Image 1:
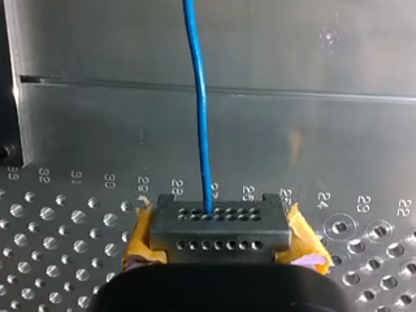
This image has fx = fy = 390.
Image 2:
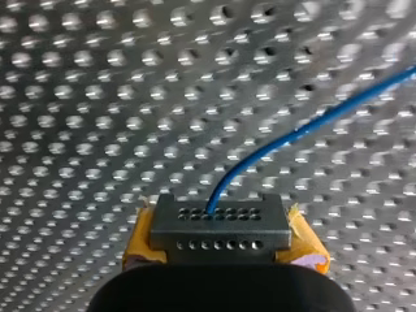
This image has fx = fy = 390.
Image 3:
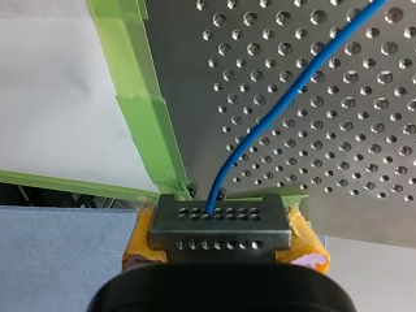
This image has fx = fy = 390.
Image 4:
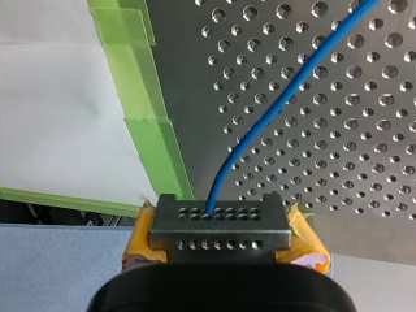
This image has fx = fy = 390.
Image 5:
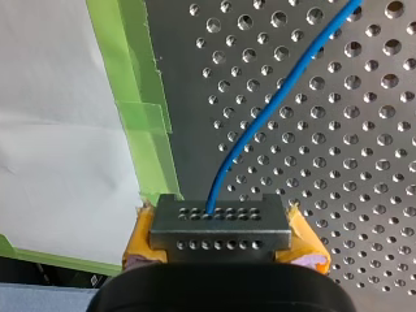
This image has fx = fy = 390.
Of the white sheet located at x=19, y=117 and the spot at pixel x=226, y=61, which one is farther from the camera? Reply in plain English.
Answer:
Looking at the spot at pixel x=226, y=61 and the white sheet located at x=19, y=117, the one further back is the white sheet located at x=19, y=117.
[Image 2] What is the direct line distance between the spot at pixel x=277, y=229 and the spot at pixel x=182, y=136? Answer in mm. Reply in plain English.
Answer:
The estimated distance from the spot at pixel x=182, y=136 to the spot at pixel x=277, y=229 is 133 mm.
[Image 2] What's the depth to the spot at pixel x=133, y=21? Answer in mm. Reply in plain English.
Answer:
The picture puts the spot at pixel x=133, y=21 at a depth of 202 mm.
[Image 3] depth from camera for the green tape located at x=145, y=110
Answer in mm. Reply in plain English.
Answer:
The scene depth at the green tape located at x=145, y=110 is 326 mm.
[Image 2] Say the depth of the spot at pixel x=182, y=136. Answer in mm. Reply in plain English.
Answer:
In camera coordinates, the spot at pixel x=182, y=136 has a depth of 235 mm.
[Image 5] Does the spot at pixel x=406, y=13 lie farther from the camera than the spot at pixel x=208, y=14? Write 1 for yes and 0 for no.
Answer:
0
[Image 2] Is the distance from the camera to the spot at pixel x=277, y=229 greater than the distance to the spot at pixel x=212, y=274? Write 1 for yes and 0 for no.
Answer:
1
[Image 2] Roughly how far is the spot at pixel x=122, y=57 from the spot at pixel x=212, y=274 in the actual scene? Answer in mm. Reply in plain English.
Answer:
distance from the spot at pixel x=122, y=57 to the spot at pixel x=212, y=274 is roughly 162 mm
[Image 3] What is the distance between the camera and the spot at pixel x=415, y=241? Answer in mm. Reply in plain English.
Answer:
The scene depth at the spot at pixel x=415, y=241 is 344 mm.
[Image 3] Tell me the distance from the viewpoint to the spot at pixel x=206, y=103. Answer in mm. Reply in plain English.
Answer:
The z-distance from the camera to the spot at pixel x=206, y=103 is 303 mm.
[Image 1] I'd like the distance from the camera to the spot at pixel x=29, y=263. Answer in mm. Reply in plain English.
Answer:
From where the picture was taken, the spot at pixel x=29, y=263 is about 251 mm away.
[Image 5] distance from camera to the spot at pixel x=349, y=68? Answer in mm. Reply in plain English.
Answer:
The camera is separated from the spot at pixel x=349, y=68 by 230 mm.
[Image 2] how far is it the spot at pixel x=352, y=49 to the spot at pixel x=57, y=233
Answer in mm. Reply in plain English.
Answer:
Going straight from the spot at pixel x=352, y=49 to the spot at pixel x=57, y=233 covers 252 mm.
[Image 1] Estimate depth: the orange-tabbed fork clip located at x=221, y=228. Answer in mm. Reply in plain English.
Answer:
From where the picture was taken, the orange-tabbed fork clip located at x=221, y=228 is about 111 mm away.
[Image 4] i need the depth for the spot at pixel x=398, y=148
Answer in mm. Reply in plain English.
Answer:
The range from the camera to the spot at pixel x=398, y=148 is 271 mm.
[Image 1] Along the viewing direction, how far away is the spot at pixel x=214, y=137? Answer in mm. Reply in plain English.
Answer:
The distance between the camera and the spot at pixel x=214, y=137 comes out to 207 mm.
